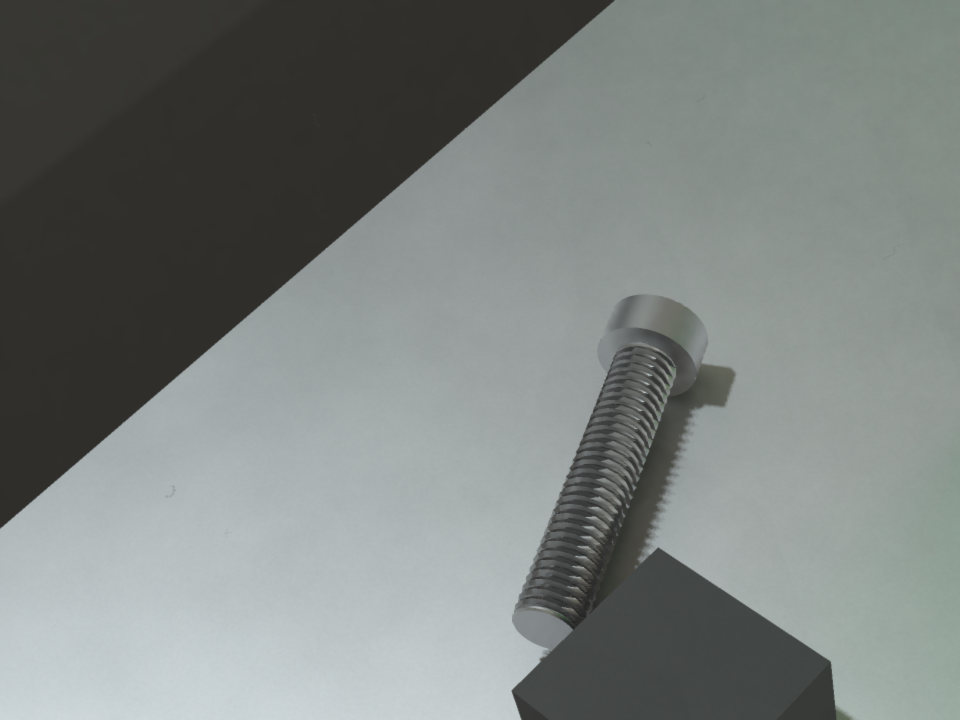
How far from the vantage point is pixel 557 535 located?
39.2 centimetres

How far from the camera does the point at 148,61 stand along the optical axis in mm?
755

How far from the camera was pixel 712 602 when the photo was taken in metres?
0.366

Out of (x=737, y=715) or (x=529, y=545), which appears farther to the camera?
(x=529, y=545)

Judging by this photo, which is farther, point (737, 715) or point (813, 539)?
point (813, 539)

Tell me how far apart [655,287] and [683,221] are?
2.5 cm

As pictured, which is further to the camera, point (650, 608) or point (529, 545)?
point (529, 545)

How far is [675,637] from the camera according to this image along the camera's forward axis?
1.186 feet

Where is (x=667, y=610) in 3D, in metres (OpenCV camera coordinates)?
(0.039, 0.051, 0.366)

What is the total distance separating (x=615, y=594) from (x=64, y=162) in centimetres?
44.4

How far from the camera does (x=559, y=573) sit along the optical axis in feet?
1.259

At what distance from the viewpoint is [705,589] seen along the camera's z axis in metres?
0.368

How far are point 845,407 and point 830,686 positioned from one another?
88 mm

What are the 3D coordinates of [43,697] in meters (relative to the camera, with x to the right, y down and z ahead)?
(-0.101, 0.078, 0.413)

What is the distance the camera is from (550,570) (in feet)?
1.260

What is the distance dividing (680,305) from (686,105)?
0.339 ft

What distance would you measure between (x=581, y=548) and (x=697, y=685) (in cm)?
4.7

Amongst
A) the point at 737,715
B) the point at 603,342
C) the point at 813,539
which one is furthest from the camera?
the point at 603,342

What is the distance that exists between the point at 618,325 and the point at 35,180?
15.22 inches

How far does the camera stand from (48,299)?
0.768 meters

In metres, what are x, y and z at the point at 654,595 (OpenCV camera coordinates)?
(0.036, 0.049, 0.369)

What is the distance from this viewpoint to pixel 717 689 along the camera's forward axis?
35.2 cm

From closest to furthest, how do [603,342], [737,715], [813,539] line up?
[737,715]
[813,539]
[603,342]
